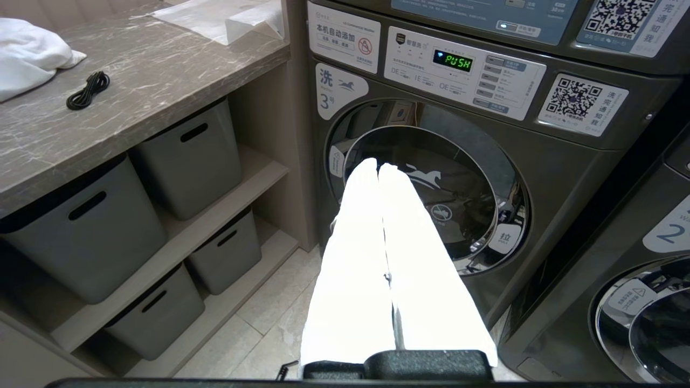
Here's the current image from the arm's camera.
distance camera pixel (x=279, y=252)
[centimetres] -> 140.4 centimetres
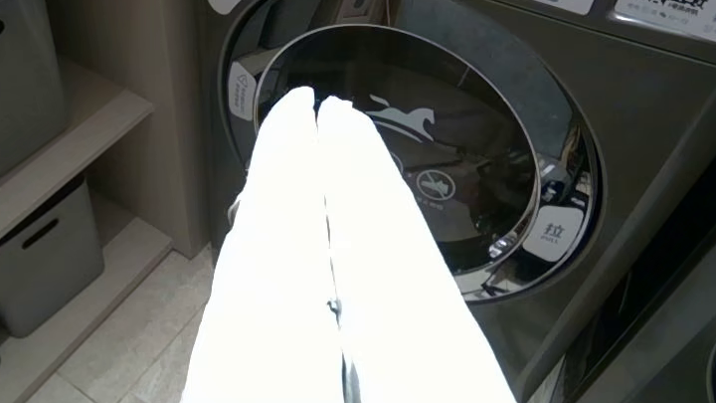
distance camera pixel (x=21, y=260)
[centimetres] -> 106.1 centimetres
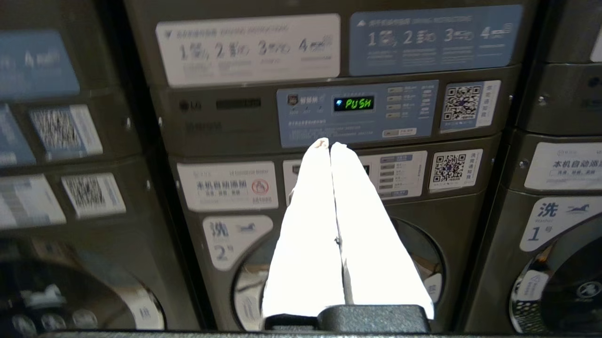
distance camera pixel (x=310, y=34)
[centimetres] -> 47.4 centimetres
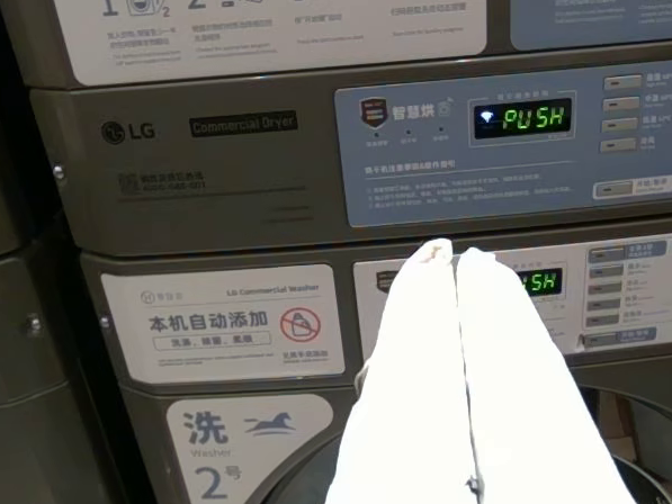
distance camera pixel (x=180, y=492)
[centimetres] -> 69.2 centimetres
